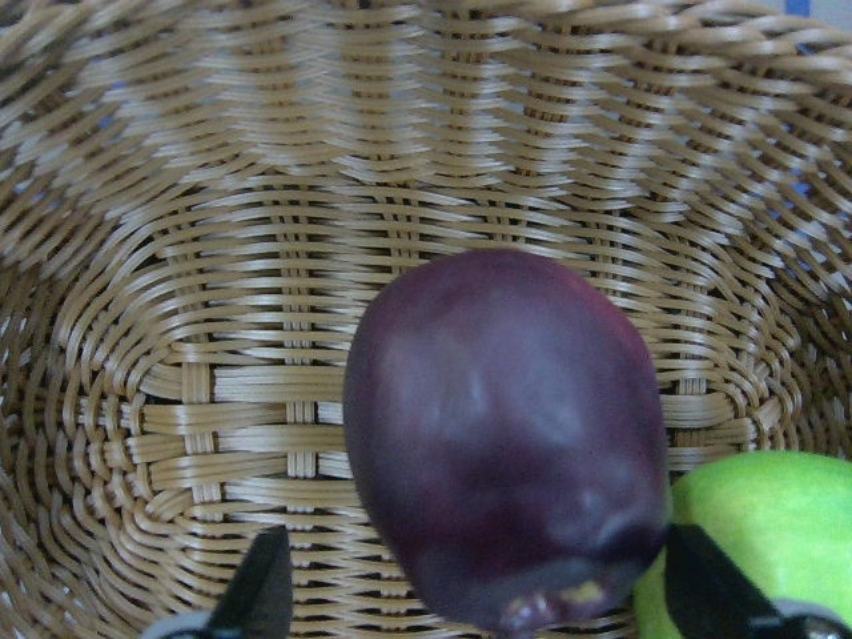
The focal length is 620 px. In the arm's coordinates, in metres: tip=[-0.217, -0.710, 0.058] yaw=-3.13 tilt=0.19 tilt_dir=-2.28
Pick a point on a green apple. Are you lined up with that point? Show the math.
Green apple: at (776, 506)
Where the gripper would land: (474, 542)
Offset right in the image ≈ 0.066 m
Offset up in the image ≈ 0.012 m
Image right, in the arm's axes = (cos(yaw), sin(yaw)) = (cos(-3.13), sin(-3.13)) = (-1.000, -0.012)
Image up, in the arm's axes = (-sin(yaw), cos(yaw)) = (0.012, -1.000)
Move = offset right × image right + offset up × image up = 0.066 × (-1.000, -0.012) + 0.012 × (0.012, -1.000) = (-0.066, -0.013) m
New position = tip + move = (-0.217, -0.710) + (-0.066, -0.013) = (-0.283, -0.723) m
Length of the move = √((-0.066)² + (-0.013)²) = 0.067 m
Lined up (within 0.02 m)? 0.067 ≥ 0.02, so no
